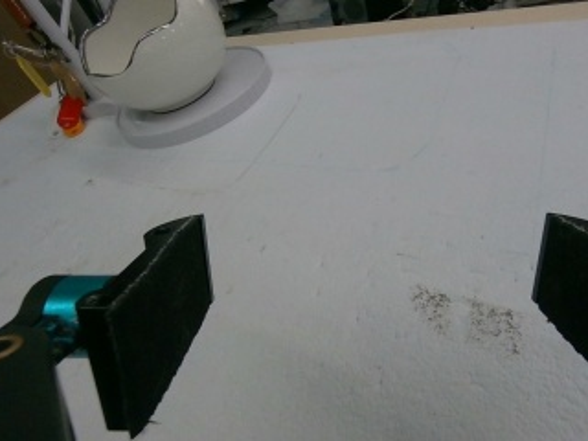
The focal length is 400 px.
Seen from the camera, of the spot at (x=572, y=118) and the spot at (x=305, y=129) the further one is the spot at (x=305, y=129).
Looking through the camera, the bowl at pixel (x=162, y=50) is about 33.9 centimetres away.
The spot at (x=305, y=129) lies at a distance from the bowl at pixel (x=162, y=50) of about 13.6 centimetres.
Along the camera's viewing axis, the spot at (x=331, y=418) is 16.7 centimetres out.
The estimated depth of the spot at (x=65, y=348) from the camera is 6.7 centimetres.
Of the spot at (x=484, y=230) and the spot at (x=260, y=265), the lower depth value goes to the spot at (x=484, y=230).
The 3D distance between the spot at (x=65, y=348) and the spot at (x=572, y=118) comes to 28.3 centimetres.
